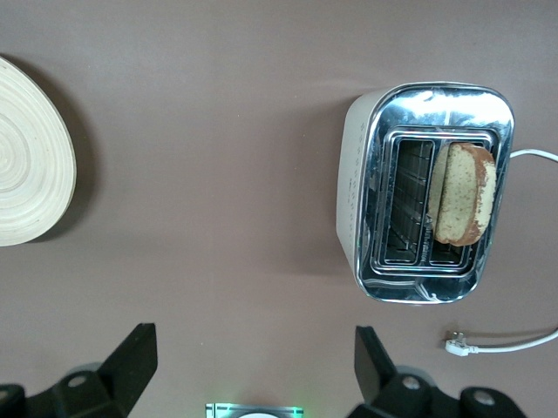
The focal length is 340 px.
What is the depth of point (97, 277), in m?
0.60
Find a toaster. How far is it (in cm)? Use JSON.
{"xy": [409, 200], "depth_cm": 41.1}
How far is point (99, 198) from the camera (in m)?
0.56
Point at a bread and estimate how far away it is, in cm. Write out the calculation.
Location: (461, 193)
Endpoints: (458, 247), (476, 145)
Span in pixels = √((476 - 458)² + (247 - 145)²) = 104 px
Real span ≈ 10.2 cm
Distance = focal length · real span / span in pixels = 340 · 10.2 / 104 = 33.3 cm
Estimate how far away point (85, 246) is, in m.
0.58
